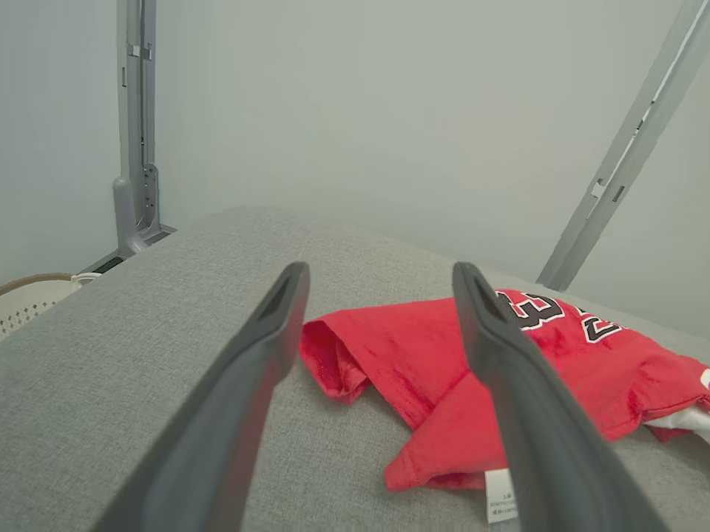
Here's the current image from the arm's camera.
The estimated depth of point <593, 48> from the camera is 0.619 m.
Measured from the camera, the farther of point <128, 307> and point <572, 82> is point <572, 82>.
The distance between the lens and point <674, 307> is 0.796 m.
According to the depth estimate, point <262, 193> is 0.875 m from the camera.
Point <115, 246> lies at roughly 0.811 m from the camera.
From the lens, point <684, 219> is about 0.710 m away.
